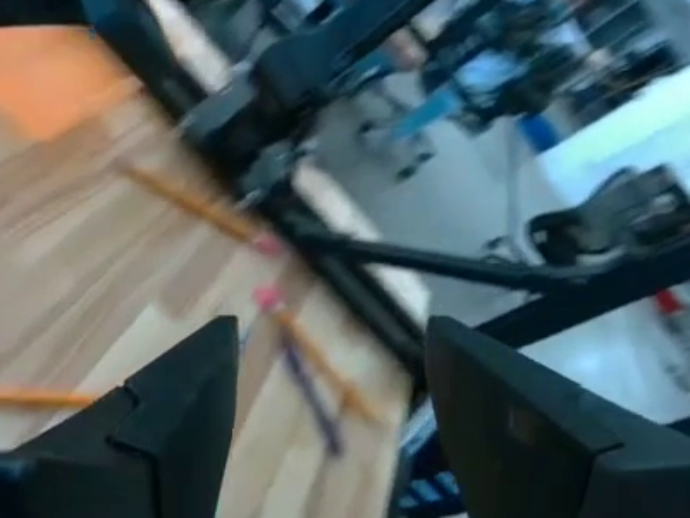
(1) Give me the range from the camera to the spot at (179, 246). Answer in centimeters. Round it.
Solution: 53 centimeters
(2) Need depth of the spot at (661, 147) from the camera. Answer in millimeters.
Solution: 4236 millimeters
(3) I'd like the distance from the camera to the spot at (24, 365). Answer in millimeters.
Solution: 364 millimeters
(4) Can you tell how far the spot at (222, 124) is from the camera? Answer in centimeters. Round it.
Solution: 62 centimeters
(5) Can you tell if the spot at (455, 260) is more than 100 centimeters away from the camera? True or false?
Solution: false
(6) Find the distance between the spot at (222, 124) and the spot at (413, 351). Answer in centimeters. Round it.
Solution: 36 centimeters
